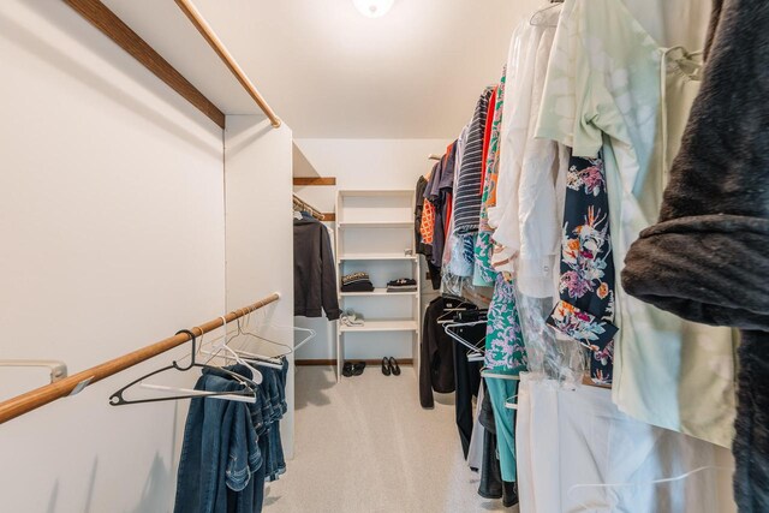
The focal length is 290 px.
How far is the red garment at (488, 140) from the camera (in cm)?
102.1
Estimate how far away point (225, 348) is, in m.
0.997
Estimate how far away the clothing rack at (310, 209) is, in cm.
222.1
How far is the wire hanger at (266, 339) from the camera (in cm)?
152.7
